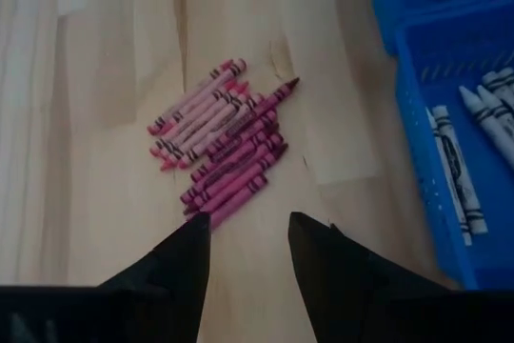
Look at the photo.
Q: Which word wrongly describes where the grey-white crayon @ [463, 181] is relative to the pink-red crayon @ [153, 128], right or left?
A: Left.
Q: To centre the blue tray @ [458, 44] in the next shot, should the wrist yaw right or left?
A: Right.
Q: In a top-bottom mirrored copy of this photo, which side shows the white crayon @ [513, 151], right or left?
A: Right.
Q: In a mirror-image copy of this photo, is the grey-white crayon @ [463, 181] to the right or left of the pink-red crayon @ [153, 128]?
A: Left.
